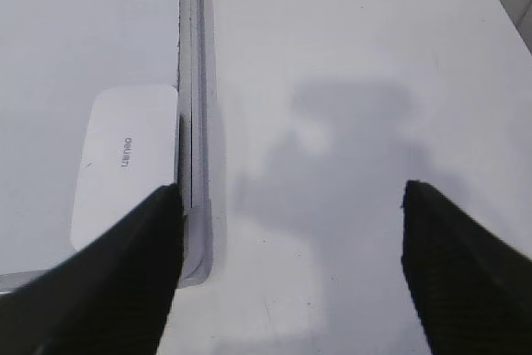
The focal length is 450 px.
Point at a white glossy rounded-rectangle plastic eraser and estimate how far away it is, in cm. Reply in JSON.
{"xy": [131, 136], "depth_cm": 31.0}
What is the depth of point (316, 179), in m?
0.342
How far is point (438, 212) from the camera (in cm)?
9.9
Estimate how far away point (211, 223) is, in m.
0.319
